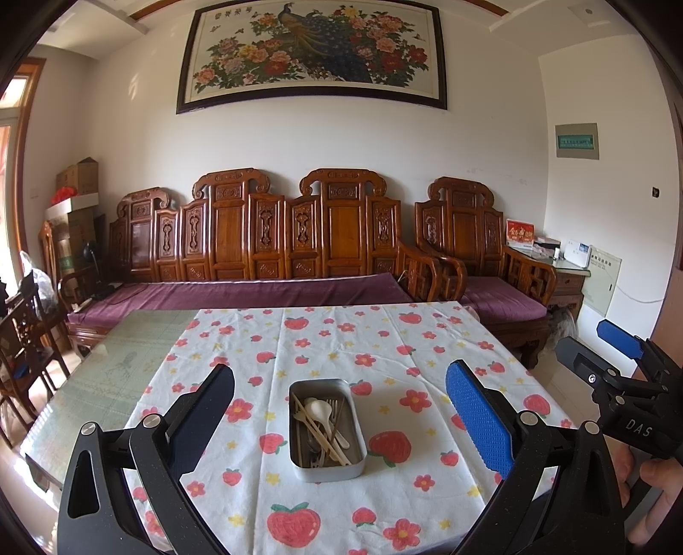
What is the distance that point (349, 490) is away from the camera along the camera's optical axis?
1.094 feet

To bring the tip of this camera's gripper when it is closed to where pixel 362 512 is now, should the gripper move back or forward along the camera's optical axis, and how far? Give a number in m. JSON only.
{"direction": "forward", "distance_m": 0.162}

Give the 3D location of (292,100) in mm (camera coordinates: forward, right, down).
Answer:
(1285, -297, -1167)

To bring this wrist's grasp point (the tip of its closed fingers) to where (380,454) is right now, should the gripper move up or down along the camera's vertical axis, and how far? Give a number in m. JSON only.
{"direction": "down", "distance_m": 0.260}

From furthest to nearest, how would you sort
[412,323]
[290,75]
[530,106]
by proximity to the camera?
[530,106] > [290,75] > [412,323]

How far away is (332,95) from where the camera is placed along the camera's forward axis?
129.4 cm

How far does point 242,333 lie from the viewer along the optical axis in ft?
2.52

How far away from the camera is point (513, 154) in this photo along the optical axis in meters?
1.48

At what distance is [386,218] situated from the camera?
60.69 inches

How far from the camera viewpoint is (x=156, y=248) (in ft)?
4.71

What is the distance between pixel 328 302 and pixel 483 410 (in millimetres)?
1156

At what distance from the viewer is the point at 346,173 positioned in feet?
4.78

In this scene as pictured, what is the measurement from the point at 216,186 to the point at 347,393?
4.821ft

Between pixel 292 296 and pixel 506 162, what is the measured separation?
177.7cm

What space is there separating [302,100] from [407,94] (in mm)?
666

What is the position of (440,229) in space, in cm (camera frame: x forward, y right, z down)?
(157.7, 64.0, -39.6)

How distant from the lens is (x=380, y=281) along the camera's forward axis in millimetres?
1477

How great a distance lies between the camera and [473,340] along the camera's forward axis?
0.73 metres

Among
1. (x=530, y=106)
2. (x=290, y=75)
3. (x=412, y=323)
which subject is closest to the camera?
(x=412, y=323)

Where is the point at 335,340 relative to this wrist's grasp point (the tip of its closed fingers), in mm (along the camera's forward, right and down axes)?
(623, -15, 109)

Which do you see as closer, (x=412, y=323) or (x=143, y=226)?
(x=412, y=323)

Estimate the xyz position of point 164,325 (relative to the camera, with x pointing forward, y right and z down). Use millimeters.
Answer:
(777, -628, 125)

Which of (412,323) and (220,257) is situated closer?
(412,323)

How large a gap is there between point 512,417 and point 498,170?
203.4cm

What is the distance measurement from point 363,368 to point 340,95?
1.53m

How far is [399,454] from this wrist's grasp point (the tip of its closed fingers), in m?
0.39

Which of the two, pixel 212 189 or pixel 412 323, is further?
pixel 212 189
